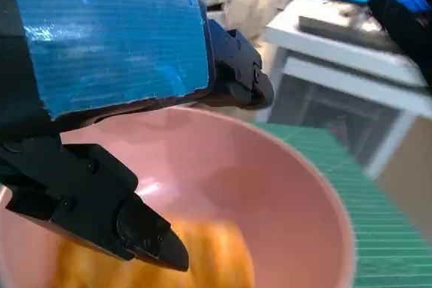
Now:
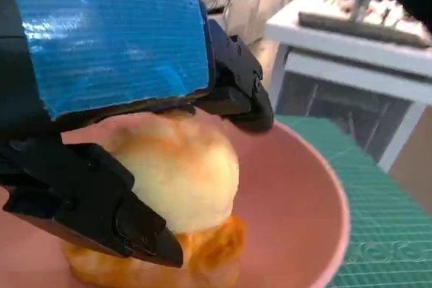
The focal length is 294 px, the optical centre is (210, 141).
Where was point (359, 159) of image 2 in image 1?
[354, 172]
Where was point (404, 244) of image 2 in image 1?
[396, 259]
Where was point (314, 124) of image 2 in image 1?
[312, 134]
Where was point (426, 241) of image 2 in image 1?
[416, 256]
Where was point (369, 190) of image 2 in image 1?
[364, 204]
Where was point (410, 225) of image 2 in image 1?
[402, 240]
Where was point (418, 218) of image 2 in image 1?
[409, 232]
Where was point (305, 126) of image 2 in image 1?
[304, 135]
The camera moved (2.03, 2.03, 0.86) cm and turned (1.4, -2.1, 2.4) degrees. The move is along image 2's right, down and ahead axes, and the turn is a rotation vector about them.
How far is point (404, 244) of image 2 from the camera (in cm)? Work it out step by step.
Same point in image 1: (396, 259)
Lens distortion: small
Without the rotation = (396, 259) rotated by (-1.4, 2.1, -2.4) degrees = (419, 262)
Parallax in y = 262 − 244 = 18 px
Pixels from centre = 262 − 141 = 121 px
Depth = (focal length × move down − pixels from centre × move ahead) / parallax = (294 × 2.03 − 121 × 0.86) / 18 = (596.82 − 104.06) / 18 = 492.76 / 18 = 27.4 cm
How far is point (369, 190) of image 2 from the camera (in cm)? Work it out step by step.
Same point in image 1: (364, 204)
Lens distortion: small
Without the rotation = (364, 204) rotated by (-1.4, 2.1, -2.4) degrees = (382, 206)
Parallax in y = 206 − 190 = 16 px
Pixels from centre = 206 − 141 = 65 px
Depth = (focal length × move down − pixels from centre × move ahead) / parallax = (294 × 2.03 − 65 × 0.86) / 16 = (596.82 − 55.9) / 16 = 540.92 / 16 = 33.8 cm
